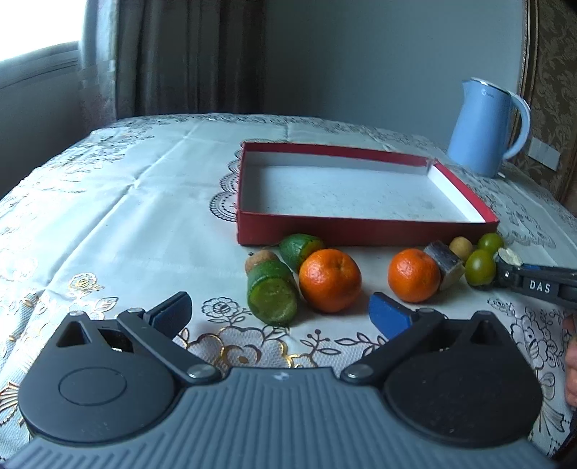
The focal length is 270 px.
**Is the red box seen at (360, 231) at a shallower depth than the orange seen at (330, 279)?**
no

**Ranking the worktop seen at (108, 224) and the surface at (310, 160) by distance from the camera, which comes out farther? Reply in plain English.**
Ranking the worktop seen at (108, 224) and the surface at (310, 160) by depth, the farther comes out as the surface at (310, 160).

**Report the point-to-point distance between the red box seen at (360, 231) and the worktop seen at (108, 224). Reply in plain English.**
The red box seen at (360, 231) and the worktop seen at (108, 224) sit about 25.6 cm from each other.

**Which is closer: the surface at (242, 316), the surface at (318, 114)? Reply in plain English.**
Of the surface at (242, 316) and the surface at (318, 114), the shallower in depth is the surface at (242, 316).

